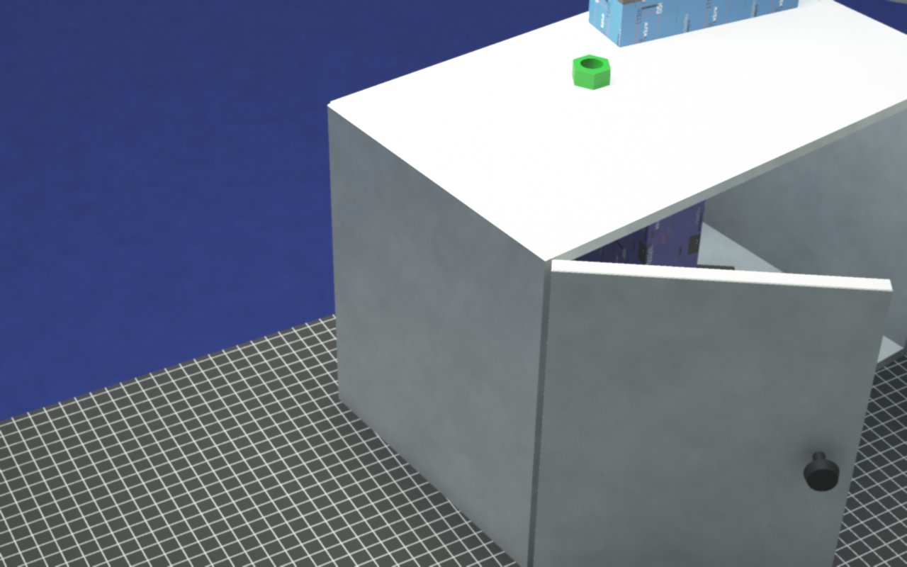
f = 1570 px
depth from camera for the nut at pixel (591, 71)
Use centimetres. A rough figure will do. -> 137 centimeters.
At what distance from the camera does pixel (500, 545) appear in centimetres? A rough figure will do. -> 138 centimeters.
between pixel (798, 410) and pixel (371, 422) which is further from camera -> Pixel (371, 422).
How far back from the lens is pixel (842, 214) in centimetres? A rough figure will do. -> 160 centimeters.
